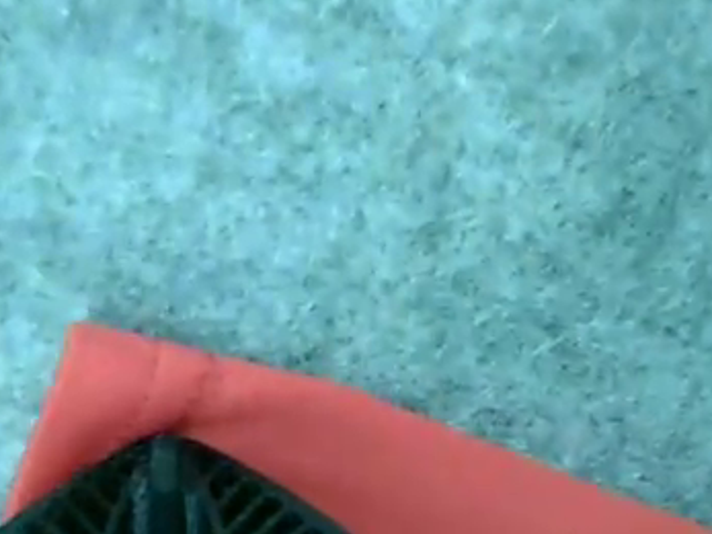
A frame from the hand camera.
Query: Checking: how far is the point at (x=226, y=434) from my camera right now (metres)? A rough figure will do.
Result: 0.12 metres
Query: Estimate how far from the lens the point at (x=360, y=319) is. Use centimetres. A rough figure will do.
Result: 12 centimetres
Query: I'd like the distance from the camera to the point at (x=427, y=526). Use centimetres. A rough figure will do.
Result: 13 centimetres
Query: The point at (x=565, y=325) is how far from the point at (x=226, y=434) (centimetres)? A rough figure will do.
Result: 5 centimetres
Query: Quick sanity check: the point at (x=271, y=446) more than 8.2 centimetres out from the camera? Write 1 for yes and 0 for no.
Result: 1
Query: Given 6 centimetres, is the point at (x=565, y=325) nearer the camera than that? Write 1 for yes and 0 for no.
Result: 0
